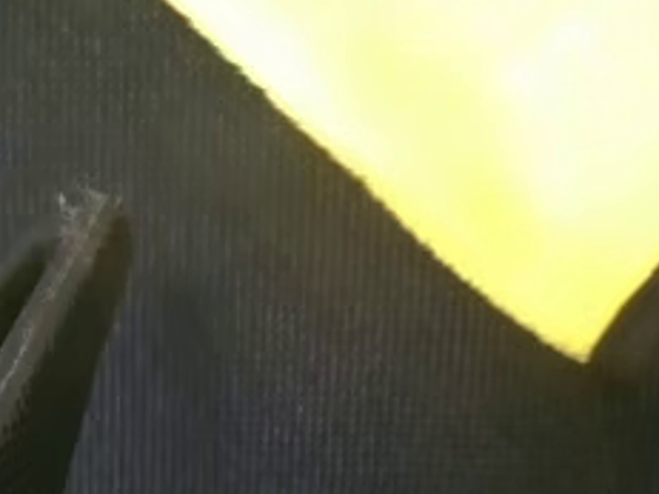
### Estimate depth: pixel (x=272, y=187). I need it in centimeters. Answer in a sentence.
The estimated depth of pixel (x=272, y=187) from the camera is 15.3 cm.

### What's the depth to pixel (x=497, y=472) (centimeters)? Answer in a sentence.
Pixel (x=497, y=472) has a depth from the camera of 15.6 cm.

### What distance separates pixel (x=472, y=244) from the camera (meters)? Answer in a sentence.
The camera sees pixel (x=472, y=244) at a depth of 0.150 m.

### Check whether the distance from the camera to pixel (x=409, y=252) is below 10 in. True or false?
True

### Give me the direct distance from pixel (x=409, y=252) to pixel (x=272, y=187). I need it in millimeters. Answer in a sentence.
Measured in 3D, the distance from pixel (x=409, y=252) to pixel (x=272, y=187) is 25 mm.

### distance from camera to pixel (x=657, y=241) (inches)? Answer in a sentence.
Measured from the camera, pixel (x=657, y=241) is 5.7 in away.

